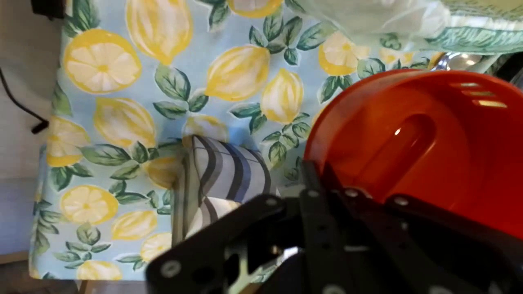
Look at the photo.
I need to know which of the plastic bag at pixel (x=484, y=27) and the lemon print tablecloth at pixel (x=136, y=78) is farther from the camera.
lemon print tablecloth

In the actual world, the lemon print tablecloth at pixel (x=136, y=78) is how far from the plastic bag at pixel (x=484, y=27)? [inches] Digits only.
13.4

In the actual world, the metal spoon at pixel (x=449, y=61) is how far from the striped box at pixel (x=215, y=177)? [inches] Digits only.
15.6

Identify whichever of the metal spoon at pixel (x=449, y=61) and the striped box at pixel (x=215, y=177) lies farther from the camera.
metal spoon

